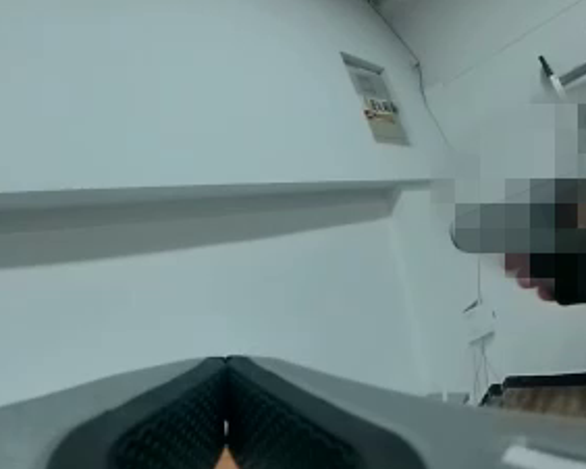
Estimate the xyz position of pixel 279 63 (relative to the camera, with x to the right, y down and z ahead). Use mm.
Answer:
(-35, -708, 1195)

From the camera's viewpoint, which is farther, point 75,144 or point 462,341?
point 462,341

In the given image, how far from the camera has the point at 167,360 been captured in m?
0.81

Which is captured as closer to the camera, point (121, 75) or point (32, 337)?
point (32, 337)

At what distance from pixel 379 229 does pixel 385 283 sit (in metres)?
0.27

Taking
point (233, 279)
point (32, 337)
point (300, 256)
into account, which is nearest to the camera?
point (32, 337)

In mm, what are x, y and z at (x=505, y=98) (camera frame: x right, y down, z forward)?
(1407, -836, 1808)

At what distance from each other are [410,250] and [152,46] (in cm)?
149.8

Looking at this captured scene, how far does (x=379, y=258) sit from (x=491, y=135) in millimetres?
1217

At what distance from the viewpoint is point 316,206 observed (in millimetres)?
1341

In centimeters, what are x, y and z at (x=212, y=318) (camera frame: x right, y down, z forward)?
(-23.8, 26.2, 92.6)

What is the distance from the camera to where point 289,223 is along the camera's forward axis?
121.9cm

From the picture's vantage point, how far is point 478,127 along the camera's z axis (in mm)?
1949

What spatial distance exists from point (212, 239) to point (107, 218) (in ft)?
1.12

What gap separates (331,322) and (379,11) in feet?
8.19

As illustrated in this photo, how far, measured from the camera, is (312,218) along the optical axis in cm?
130.6

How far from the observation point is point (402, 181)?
157.5 cm

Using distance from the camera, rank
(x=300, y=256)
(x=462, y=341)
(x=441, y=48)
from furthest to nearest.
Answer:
(x=441, y=48) > (x=462, y=341) > (x=300, y=256)

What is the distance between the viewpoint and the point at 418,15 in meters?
2.09

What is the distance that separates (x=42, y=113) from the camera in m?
0.57

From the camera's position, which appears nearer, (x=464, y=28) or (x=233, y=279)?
(x=233, y=279)

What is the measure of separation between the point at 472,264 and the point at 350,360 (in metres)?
1.11

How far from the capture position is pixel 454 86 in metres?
2.03
